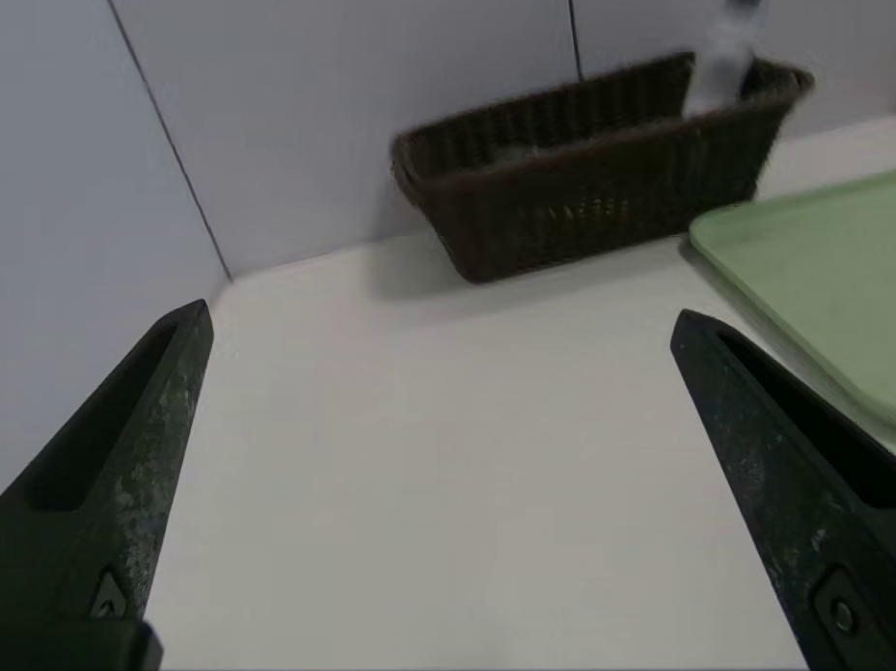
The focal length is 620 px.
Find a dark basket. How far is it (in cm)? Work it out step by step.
Position in the image: (597, 167)
Opposite edges: (423, 213), (791, 111)
Apparent size = √((791 - 423)² + (213 - 111)²) = 382 px
Physical size ≈ 25.4 cm
Distance = focal length × physical size / apparent size = 620 × 25.4 / 382 = 41.2 cm
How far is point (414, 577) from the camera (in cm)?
27.0
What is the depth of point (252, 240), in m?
0.674
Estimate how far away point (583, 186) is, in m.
0.442
